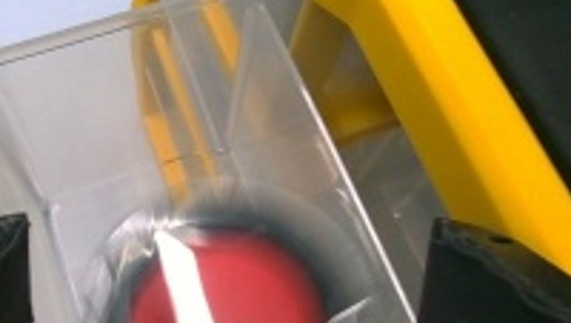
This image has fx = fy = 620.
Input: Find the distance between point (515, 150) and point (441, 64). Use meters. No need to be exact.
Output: Approximately 0.02 metres
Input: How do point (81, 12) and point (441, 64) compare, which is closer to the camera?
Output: Point (441, 64)
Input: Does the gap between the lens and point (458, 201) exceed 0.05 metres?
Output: Yes
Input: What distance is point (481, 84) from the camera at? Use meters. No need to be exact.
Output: Approximately 0.12 metres
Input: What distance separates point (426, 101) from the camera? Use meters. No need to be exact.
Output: Approximately 0.12 metres
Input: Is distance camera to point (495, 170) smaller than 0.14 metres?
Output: Yes
